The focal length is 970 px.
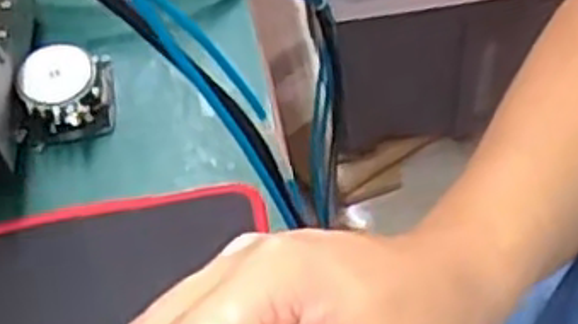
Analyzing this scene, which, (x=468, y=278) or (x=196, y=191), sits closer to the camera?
(x=468, y=278)

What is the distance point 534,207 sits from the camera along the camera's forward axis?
373mm

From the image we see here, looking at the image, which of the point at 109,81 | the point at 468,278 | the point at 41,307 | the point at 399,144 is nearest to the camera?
the point at 468,278

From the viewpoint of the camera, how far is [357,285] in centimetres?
32.3

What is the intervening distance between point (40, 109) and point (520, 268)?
288mm

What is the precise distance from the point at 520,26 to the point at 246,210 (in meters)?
0.669

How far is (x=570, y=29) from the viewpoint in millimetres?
448

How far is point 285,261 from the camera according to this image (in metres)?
0.320

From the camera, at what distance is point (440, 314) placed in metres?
0.333

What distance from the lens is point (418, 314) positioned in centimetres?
32.9

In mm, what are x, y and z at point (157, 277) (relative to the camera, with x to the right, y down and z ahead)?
(-68, 60, 511)

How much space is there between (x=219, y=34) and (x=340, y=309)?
1.033 feet

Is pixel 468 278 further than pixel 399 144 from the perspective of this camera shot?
No

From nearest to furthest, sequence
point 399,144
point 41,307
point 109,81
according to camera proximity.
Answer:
1. point 41,307
2. point 109,81
3. point 399,144

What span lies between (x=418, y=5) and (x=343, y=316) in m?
0.763

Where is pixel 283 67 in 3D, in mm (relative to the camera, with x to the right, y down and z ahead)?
(-7, -141, 1456)

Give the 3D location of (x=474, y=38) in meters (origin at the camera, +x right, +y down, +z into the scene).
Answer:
(0.214, -0.143, 1.112)

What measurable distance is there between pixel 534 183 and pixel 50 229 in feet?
0.863

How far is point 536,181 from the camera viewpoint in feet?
1.239

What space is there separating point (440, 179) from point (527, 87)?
900 millimetres

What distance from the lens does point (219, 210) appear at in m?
0.520

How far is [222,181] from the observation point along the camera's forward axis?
1.756 ft
